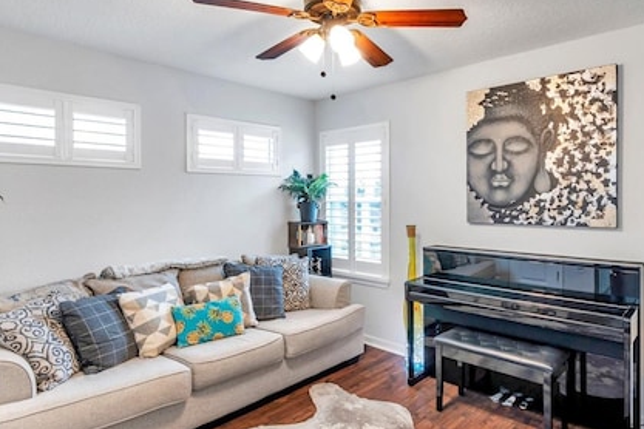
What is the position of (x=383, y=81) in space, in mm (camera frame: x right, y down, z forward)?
(612, -1295, 3943)

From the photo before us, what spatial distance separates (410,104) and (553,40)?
136cm

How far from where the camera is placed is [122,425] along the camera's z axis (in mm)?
2510

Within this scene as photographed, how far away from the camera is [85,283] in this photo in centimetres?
322

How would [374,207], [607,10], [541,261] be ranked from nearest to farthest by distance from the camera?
[607,10] < [541,261] < [374,207]

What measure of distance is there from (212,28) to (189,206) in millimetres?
1665

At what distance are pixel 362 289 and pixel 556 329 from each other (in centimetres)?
215

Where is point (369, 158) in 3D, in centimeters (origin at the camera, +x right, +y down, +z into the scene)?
(51, -58, 424)

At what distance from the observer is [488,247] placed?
3346 mm

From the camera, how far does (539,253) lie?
3.03 m

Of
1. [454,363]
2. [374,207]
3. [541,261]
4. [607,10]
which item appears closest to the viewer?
[607,10]

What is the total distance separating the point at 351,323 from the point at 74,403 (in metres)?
2.05

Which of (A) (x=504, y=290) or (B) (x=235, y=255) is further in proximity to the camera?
(B) (x=235, y=255)

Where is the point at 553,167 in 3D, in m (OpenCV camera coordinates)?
(1.71, -0.35, 2.89)

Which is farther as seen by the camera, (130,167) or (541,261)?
(130,167)

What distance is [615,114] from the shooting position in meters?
2.59

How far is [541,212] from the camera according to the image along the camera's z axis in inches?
117

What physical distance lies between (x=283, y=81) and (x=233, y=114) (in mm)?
597

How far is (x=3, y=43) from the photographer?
9.88 ft

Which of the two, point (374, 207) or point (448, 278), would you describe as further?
point (374, 207)

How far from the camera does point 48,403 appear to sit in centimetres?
227

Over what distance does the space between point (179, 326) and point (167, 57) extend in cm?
210

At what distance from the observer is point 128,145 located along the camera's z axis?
11.7ft
